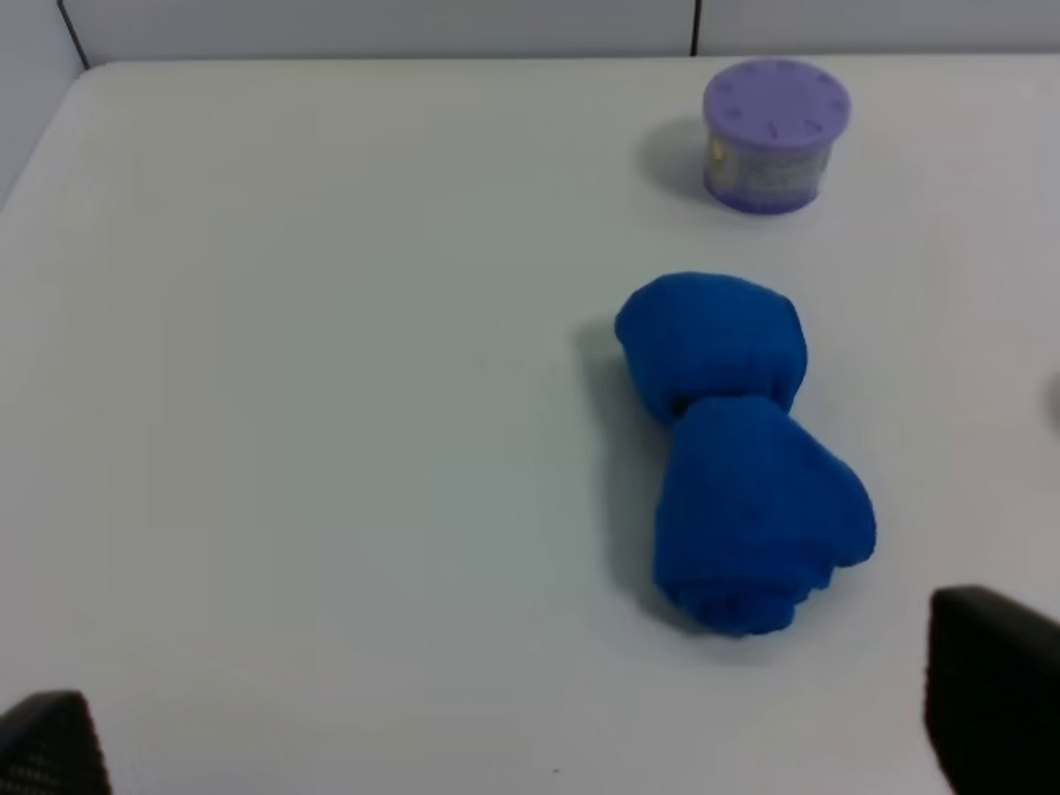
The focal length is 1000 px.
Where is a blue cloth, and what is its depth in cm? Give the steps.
Location: (701, 335)
Endpoints: (624, 354), (800, 334)
Size in pixels = sqrt((800 - 624)**2 + (354 - 334)**2) = 177 px
Actual size ~ 7.4 cm
Distance from the camera = focal length * actual size / size in pixels = 1000 * 7.4 / 177 = 41.8 cm
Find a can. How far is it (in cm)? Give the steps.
Location: (774, 111)
Endpoints: (776, 58), (776, 212)
Size in pixels = 212 - 58 = 154 px
Actual size ~ 8.6 cm
Distance from the camera = focal length * actual size / size in pixels = 1000 * 8.6 / 154 = 55.8 cm
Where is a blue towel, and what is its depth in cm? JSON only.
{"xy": [764, 512], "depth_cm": 36.4}
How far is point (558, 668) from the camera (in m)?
0.38
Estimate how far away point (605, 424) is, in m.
0.46
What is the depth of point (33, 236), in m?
0.56
